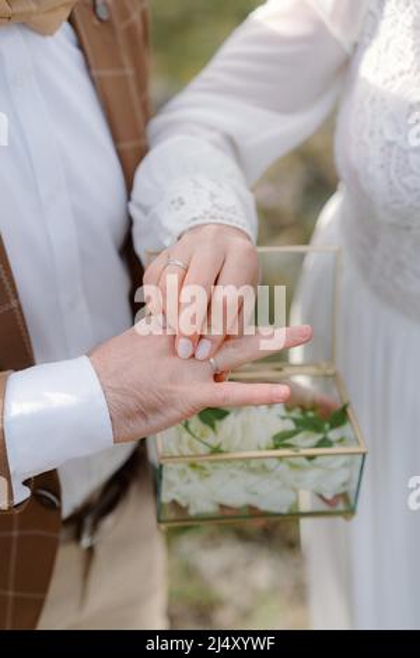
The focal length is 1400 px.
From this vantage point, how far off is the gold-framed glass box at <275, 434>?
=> Around 115.1 cm
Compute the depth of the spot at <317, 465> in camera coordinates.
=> Around 114.1 cm
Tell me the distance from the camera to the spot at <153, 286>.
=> Around 110.3 cm
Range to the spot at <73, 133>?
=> Around 118.9 cm
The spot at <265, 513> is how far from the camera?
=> Around 117.0 cm
